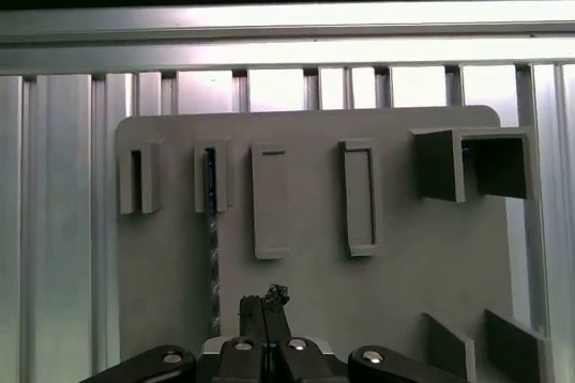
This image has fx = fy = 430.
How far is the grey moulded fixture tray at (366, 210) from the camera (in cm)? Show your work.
Actual size ≈ 20.7 cm
Opposite edges: (120, 253), (508, 245)
Size in pixels = √((508 - 120)² + (253 - 245)²) = 388 px
Depth = focal length × actual size / size in pixels = 430 × 20.7 / 388 = 22.9 cm
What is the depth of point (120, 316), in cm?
22.5
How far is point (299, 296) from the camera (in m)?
0.22
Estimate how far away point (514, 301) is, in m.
0.23
